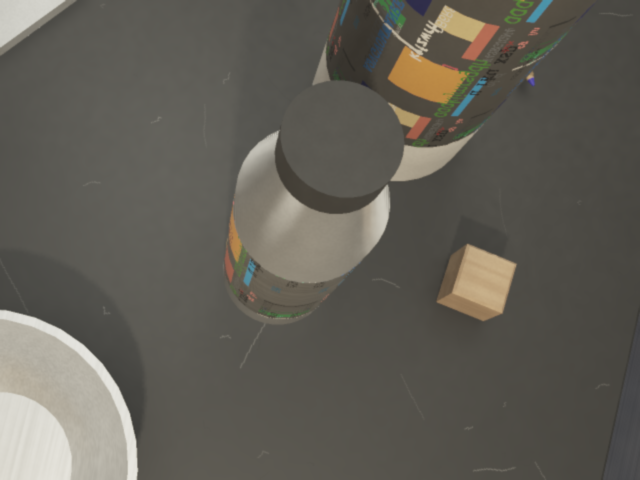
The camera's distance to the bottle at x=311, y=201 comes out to 17.4 cm.
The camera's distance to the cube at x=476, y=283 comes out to 29.7 cm.
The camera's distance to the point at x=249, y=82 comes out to 32.8 cm.
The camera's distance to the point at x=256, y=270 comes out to 22.7 cm.
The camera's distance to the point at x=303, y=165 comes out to 16.7 cm.
